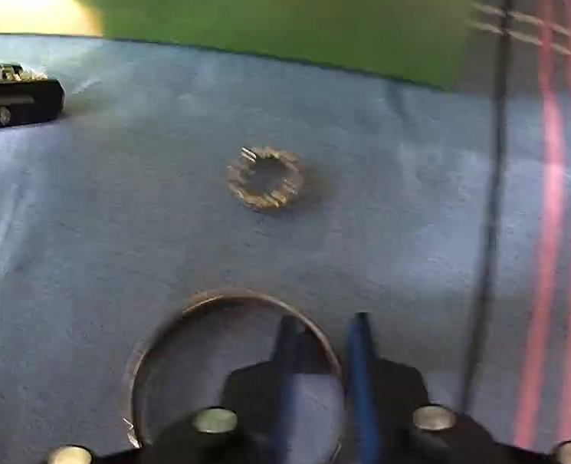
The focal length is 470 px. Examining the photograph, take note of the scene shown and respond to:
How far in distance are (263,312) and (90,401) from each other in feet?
0.197

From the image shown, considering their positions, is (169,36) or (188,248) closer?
(188,248)

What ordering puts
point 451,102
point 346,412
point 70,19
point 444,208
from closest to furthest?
point 346,412
point 444,208
point 451,102
point 70,19

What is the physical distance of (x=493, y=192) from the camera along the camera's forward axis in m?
0.145

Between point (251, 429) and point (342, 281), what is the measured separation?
0.070 m

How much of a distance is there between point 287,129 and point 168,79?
5.7 cm

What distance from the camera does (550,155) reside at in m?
0.148

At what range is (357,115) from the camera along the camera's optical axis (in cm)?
16.7

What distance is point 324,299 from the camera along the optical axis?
137 mm

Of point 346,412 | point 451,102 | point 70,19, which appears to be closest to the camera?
point 346,412

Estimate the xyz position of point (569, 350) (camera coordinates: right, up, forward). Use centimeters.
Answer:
(8.5, -3.7, 12.1)

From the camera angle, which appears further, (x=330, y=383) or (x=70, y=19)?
(x=70, y=19)

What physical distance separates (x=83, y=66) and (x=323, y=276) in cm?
14.5

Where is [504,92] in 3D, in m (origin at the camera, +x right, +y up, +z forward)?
(0.086, 0.055, 0.167)

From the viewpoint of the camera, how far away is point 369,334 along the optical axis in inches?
4.41

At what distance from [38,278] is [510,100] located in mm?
186

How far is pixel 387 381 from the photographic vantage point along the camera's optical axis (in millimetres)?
92

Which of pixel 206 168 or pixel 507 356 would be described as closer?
pixel 507 356

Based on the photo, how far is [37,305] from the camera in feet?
0.465

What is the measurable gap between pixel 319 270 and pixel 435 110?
0.077 metres

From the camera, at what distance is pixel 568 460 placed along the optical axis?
61 mm

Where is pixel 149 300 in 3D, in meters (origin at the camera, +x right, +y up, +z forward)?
(-0.042, -0.021, 0.141)

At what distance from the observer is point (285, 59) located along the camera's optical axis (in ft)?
0.594
